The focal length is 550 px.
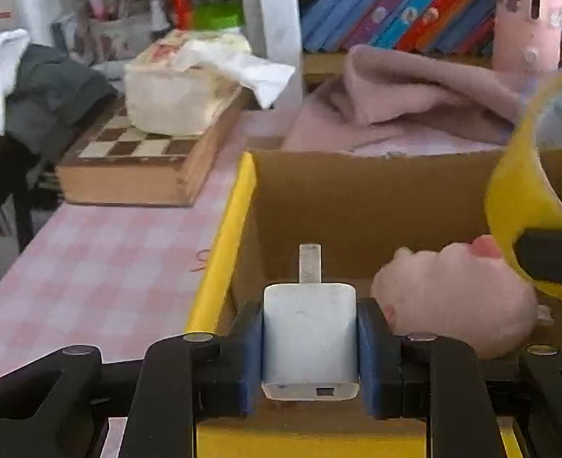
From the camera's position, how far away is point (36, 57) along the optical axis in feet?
2.143

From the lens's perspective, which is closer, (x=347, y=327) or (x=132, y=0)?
(x=347, y=327)

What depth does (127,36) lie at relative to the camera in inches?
31.54

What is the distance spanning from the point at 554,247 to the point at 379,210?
0.231m

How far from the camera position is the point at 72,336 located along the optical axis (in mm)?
402

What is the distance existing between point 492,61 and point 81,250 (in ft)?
1.772

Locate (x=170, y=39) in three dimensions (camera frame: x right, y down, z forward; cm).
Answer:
(-12.1, -20.1, 55.9)

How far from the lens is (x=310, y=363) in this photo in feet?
0.415

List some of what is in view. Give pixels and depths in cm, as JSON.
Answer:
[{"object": "table", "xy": [93, 261], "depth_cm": 47.2}, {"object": "cardboard box", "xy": [358, 199], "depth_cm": 37.3}, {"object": "white charger", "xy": [310, 339], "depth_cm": 12.9}]

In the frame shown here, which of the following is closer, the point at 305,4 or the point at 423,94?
the point at 423,94

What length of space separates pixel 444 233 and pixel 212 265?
180mm

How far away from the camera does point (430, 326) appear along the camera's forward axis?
1.049 ft

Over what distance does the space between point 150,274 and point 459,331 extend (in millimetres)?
259

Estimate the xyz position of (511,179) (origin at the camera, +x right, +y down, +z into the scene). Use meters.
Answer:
(0.073, -0.015, 0.163)

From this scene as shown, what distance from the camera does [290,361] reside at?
127 millimetres

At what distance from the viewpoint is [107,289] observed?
443mm

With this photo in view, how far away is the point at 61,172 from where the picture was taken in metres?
0.527
